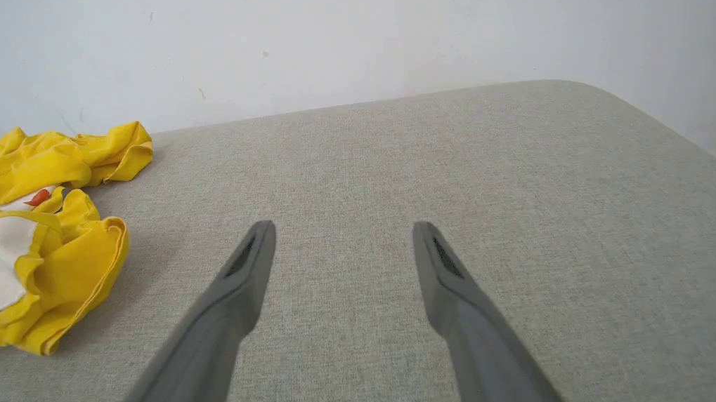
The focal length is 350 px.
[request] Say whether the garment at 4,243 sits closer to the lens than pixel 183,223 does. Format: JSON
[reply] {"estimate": true}
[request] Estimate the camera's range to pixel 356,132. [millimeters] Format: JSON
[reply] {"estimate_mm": 360}
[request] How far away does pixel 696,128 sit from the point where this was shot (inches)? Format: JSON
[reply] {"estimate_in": 25.6}
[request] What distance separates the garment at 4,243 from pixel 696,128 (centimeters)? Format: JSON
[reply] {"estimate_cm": 98.0}
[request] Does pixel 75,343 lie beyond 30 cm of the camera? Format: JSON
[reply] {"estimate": false}
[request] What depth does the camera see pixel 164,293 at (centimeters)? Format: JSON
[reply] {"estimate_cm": 21.6}
